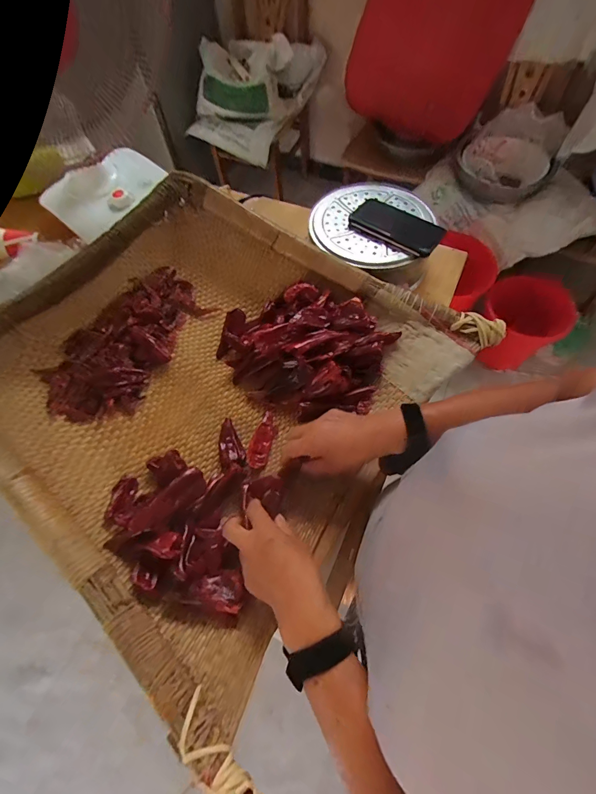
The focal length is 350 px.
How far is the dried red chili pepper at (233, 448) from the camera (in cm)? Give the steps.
Edges: (228, 419), (234, 468)
Physical span ≈ 7.6 cm
Apparent span = sqrt((234 - 228)^2 + (468 - 419)^2) = 49 px
Distance = focal length * physical span / apparent span = 350 * 7.6 / 49 = 54.3 cm
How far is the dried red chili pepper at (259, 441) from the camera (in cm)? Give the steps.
Edges: (271, 412), (252, 470)
Physical span ≈ 9.3 cm
Apparent span = sqrt((271 - 252)^2 + (470 - 412)^2) = 61 px
Distance = focal length * physical span / apparent span = 350 * 9.3 / 61 = 53.4 cm
